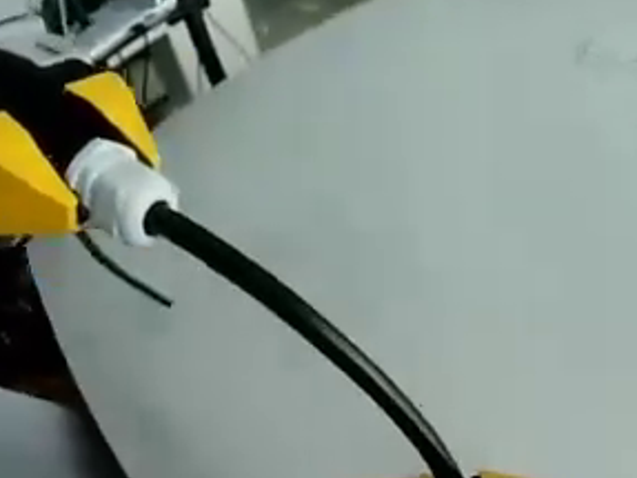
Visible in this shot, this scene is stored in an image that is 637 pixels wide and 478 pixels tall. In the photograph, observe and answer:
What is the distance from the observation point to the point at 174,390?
0.295 m

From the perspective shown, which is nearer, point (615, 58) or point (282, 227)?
point (282, 227)

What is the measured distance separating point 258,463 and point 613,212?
10.96 inches

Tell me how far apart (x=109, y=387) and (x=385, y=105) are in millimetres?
366

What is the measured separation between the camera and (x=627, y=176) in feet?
0.962

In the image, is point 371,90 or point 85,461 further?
point 371,90

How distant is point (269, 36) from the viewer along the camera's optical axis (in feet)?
10.061

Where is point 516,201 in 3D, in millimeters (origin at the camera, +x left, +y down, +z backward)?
(-140, -28, -313)

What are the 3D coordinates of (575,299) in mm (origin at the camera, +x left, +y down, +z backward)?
(-147, 35, -240)

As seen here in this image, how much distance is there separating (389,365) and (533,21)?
534mm

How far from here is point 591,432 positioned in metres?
0.184

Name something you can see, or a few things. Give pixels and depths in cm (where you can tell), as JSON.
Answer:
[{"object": "gland", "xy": [112, 192], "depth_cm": 10.9}, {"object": "cable", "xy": [305, 332]}]

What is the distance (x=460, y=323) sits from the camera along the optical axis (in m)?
0.258

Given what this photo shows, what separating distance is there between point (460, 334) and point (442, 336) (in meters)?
0.010

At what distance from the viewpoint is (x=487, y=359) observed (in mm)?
235

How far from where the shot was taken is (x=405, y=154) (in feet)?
1.292

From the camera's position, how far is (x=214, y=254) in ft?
0.342

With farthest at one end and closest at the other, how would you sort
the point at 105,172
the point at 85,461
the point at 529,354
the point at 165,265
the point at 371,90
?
the point at 371,90 > the point at 165,265 > the point at 85,461 > the point at 529,354 > the point at 105,172
